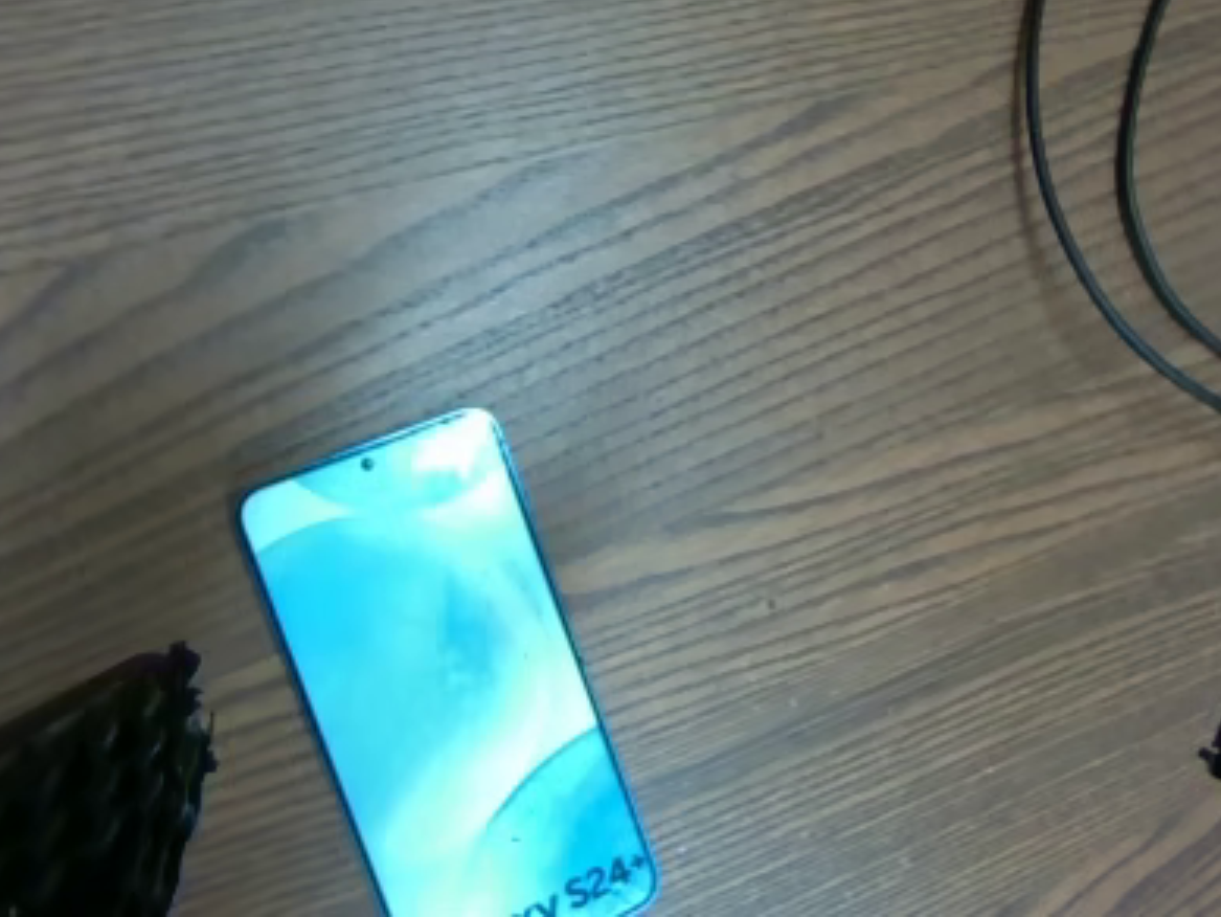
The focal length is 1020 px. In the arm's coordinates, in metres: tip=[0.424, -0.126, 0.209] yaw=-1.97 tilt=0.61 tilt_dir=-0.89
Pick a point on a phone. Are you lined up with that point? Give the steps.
Phone: at (397, 566)
Where the gripper would land if lowered straight down: (460, 521)
Offset right in the image ≈ -0.017 m
Offset up in the image ≈ -0.011 m
Image right, in the arm's axes = (cos(yaw), sin(yaw)) = (cos(-1.97), sin(-1.97)) = (-0.389, -0.921)
Image up, in the arm's axes = (-sin(yaw), cos(yaw)) = (0.921, -0.389)
Move = offset right * image right + offset up * image up = -0.017 * (-0.389, -0.921) + (-0.011) * (0.921, -0.389) = (-0.004, 0.020) m
New position = tip + move = (0.424, -0.126) + (-0.004, 0.020) = (0.420, -0.106) m
Length of the move = sqrt((-0.004)^2 + 0.020^2) = 0.02040 m
Lined up (within 0.02 m)? 0.02040 >= 0.02, so no
